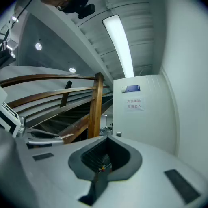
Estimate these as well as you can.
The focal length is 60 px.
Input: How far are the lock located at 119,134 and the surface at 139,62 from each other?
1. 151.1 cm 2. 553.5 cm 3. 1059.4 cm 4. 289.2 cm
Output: 1
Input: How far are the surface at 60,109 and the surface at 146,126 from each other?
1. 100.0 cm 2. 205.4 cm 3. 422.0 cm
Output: 1
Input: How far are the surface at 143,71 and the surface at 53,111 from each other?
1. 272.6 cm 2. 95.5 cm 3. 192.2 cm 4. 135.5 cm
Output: 3
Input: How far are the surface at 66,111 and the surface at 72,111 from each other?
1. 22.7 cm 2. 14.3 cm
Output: 1
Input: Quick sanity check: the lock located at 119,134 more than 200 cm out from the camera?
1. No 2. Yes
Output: 1
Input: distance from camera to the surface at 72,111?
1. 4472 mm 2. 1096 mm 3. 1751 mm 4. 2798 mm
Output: 3
